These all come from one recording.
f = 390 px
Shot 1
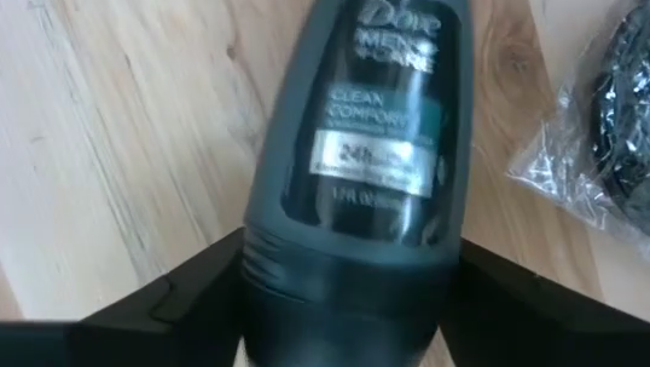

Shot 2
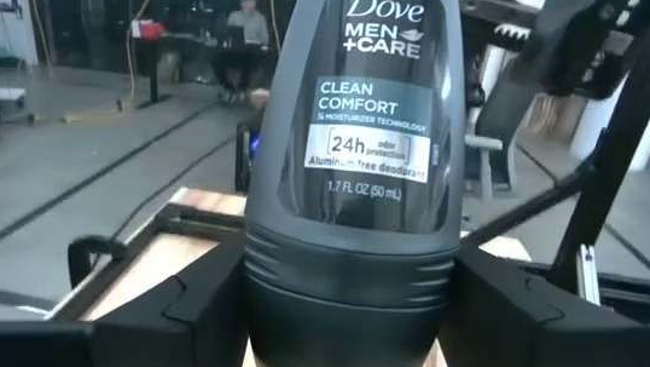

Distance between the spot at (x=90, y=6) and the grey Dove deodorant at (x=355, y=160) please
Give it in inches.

220.3 in.

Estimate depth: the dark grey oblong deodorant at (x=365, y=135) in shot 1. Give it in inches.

3.0 in.

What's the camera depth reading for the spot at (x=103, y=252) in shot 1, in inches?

4.8 in.

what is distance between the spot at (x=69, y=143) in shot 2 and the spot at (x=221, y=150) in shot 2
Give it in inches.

49.7 in.

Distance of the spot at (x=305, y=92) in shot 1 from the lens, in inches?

3.2 in.

